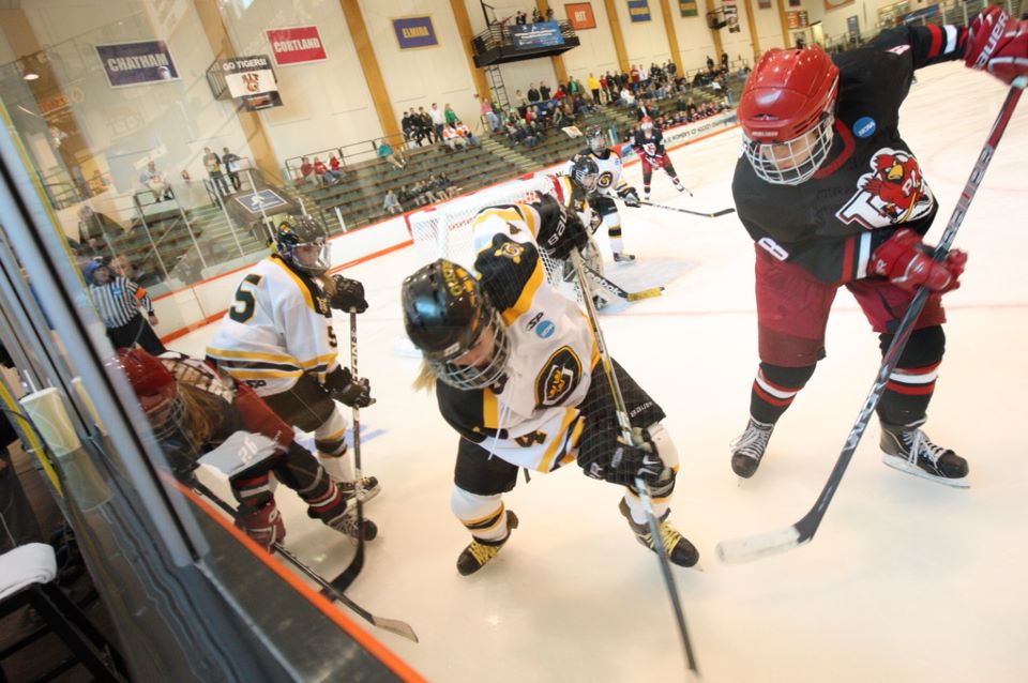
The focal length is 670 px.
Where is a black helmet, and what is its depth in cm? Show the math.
Position in the image: (453, 323)
Edges: (421, 268), (488, 385)
Apparent span = sqrt((488 - 421)^2 + (385 - 268)^2) = 135 px
Real span ≈ 32.1 cm
Depth = focal length * real span / apparent span = 670 * 32.1 / 135 = 159.3 cm
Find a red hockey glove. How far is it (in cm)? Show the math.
Position in the image: (917, 263)
Edges: (874, 253), (960, 275)
Apparent span = sqrt((960 - 874)^2 + (275 - 253)^2) = 89 px
Real span ≈ 25.8 cm
Depth = focal length * real span / apparent span = 670 * 25.8 / 89 = 194.2 cm
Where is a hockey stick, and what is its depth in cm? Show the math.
Position in the image: (632, 439)
Edges: (574, 249), (696, 673)
Apparent span = sqrt((696 - 574)^2 + (673 - 249)^2) = 441 px
Real span ≈ 131.9 cm
Depth = focal length * real span / apparent span = 670 * 131.9 / 441 = 200.4 cm
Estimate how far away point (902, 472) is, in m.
2.377
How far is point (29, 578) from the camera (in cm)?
177.9
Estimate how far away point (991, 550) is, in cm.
196.0
